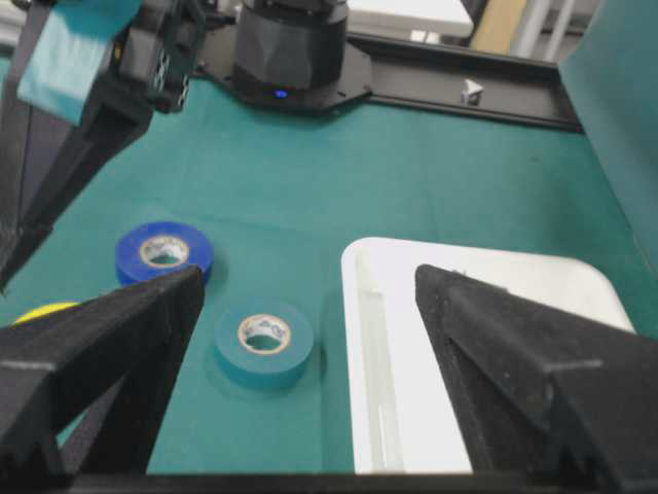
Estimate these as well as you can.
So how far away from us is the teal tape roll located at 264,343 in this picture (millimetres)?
478
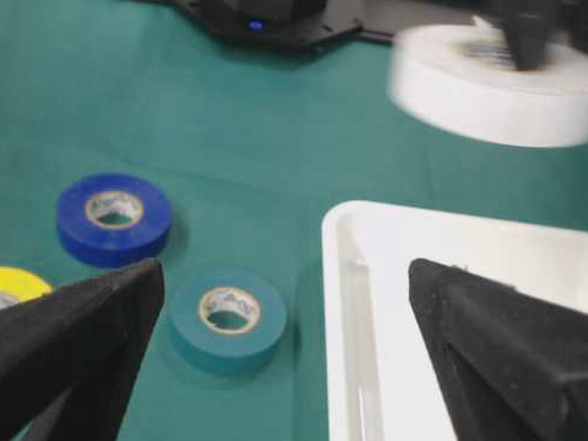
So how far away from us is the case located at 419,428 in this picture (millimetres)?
444
